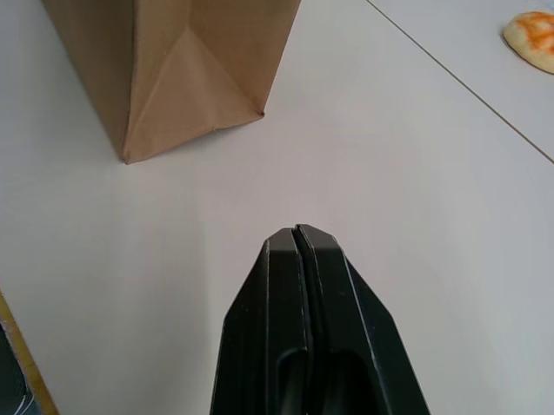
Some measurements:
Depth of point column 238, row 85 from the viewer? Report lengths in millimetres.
213 mm
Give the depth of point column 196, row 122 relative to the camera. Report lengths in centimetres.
19.7 cm
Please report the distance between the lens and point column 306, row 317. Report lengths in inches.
2.5 in
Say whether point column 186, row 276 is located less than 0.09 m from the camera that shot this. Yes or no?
No
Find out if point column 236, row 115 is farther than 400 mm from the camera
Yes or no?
No
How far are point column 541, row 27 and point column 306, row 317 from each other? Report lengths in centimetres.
47.3 cm
